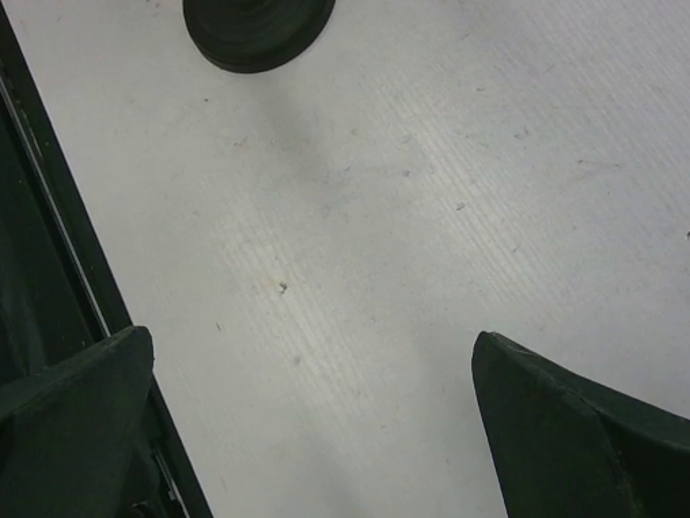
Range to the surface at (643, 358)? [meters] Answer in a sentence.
Looking through the camera, the surface at (643, 358) is about 0.274 m away.
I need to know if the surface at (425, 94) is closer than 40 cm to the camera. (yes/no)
Yes.
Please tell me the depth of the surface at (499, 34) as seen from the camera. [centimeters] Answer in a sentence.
Along the camera's viewing axis, the surface at (499, 34) is 32.2 cm out.
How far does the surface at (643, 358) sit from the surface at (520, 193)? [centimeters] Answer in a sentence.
The actual distance between the surface at (520, 193) and the surface at (643, 358) is close to 10.6 cm.
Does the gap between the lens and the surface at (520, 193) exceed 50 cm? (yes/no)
No.
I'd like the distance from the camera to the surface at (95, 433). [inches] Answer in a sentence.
Seen from the camera, the surface at (95, 433) lies at a depth of 4.3 in.
